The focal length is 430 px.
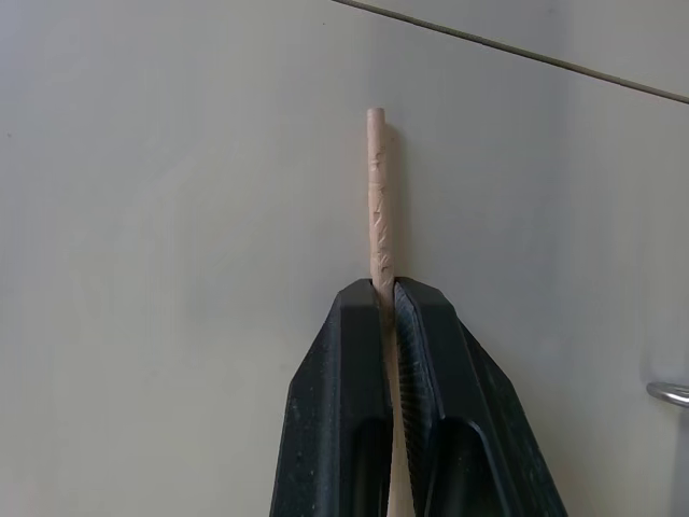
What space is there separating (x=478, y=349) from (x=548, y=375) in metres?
0.053

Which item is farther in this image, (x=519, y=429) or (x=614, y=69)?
(x=614, y=69)

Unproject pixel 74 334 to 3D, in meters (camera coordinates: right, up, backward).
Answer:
(-0.061, -0.017, -0.096)

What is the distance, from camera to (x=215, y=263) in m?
0.100

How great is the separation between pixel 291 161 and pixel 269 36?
0.032 metres

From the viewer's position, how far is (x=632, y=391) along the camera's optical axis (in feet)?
0.383

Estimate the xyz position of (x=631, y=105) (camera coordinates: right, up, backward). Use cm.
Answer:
(8.2, 4.5, -12.1)

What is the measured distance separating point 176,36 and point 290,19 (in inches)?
1.10

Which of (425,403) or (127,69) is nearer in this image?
(425,403)

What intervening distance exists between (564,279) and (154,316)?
0.341 ft

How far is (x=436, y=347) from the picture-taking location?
6.9 cm

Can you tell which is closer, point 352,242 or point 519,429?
point 519,429

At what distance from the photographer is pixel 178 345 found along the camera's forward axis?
99 millimetres

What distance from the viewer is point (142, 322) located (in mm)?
98

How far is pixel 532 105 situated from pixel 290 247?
0.076 meters

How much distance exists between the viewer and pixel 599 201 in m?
0.116

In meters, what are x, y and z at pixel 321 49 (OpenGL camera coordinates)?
(-0.005, 0.053, -0.106)

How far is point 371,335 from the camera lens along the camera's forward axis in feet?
0.232

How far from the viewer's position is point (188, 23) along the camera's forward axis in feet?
0.336

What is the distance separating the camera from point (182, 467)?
9.7cm

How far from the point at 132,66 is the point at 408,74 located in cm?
6.7
